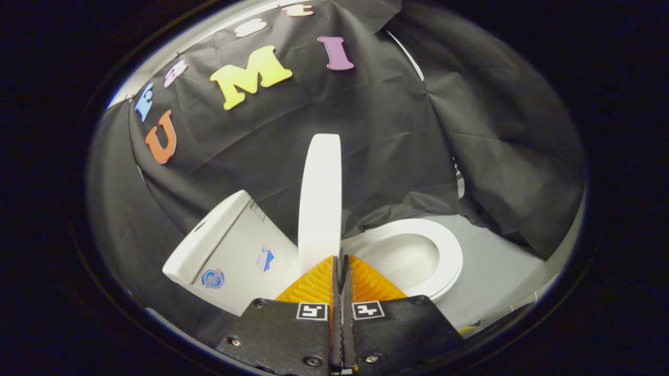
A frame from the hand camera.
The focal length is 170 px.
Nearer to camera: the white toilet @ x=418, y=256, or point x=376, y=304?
It looks like point x=376, y=304 is nearer.
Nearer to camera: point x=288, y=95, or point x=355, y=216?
It looks like point x=288, y=95 is nearer.
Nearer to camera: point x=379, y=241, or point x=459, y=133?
It looks like point x=379, y=241 is nearer.
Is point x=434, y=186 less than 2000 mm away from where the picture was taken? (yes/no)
Yes
